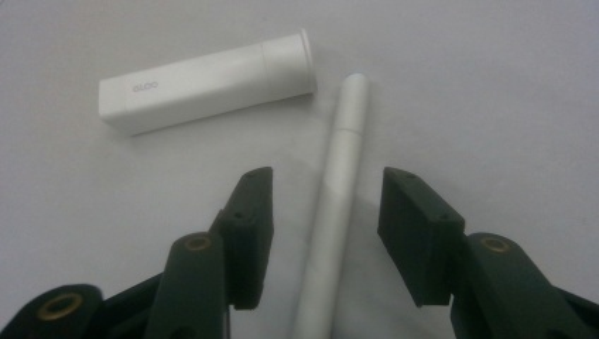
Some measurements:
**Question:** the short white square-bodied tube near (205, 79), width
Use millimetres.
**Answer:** 24 mm or so.

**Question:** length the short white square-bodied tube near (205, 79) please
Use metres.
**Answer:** 0.087 m.

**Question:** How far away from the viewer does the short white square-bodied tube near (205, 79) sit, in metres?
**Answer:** About 0.121 m from the camera.

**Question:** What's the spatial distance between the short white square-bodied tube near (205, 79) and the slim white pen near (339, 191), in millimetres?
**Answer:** Roughly 68 mm in a straight line.

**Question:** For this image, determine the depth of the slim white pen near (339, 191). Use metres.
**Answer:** Looks like 0.120 m.

